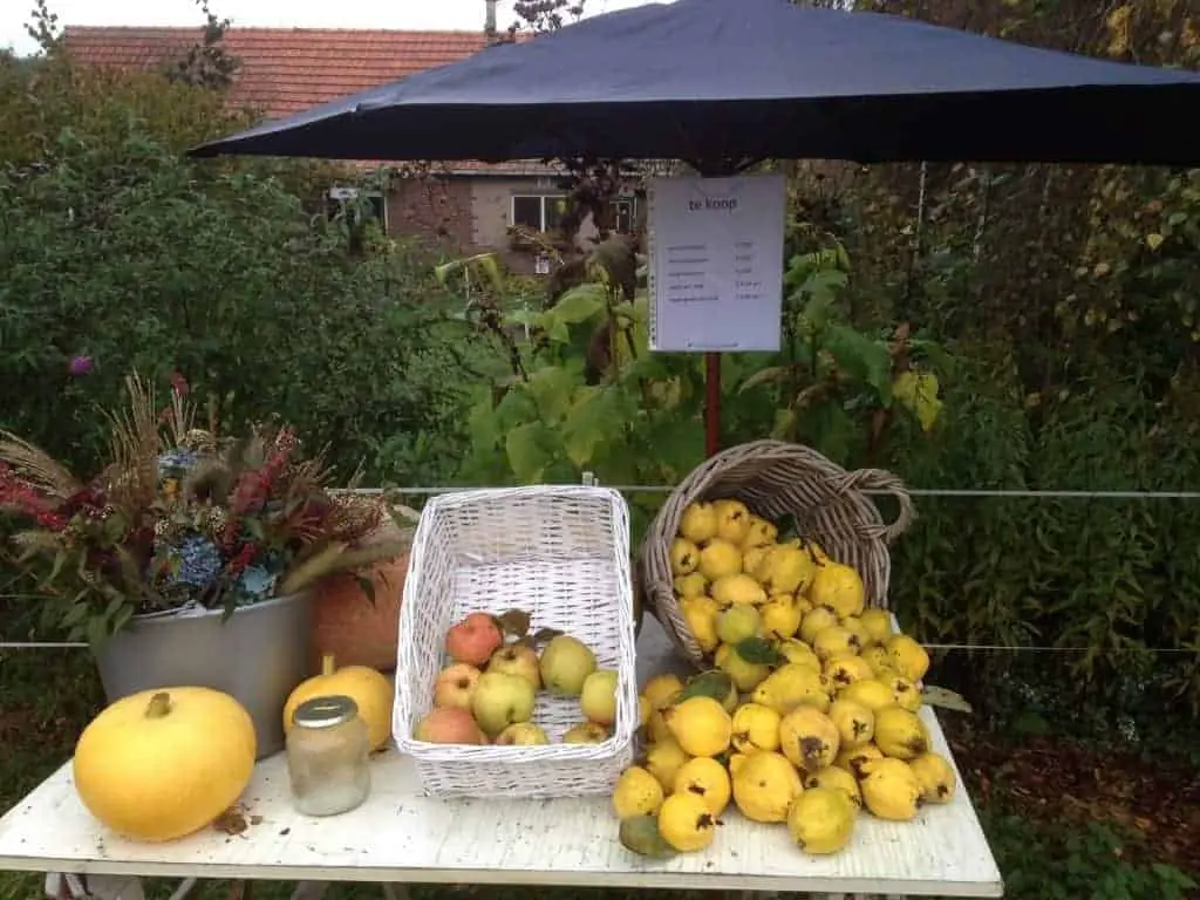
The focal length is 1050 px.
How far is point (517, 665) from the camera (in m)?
1.508
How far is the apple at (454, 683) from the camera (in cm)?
145.8
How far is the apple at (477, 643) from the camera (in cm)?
153.3
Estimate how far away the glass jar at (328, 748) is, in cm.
134.1
